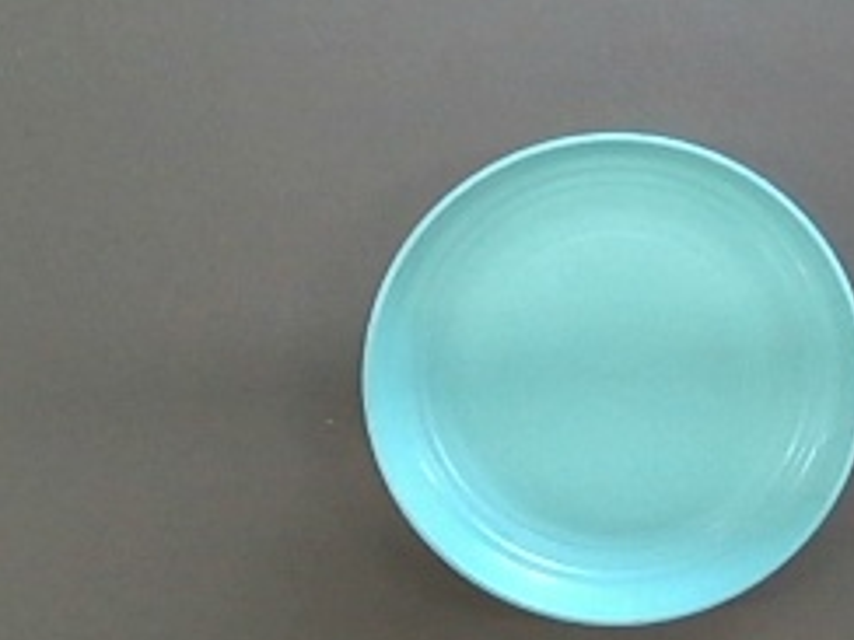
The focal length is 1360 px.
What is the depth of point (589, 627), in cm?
57.4
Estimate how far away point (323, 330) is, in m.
0.550
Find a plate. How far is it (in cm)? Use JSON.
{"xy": [617, 347], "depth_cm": 54.7}
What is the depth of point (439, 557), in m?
0.568
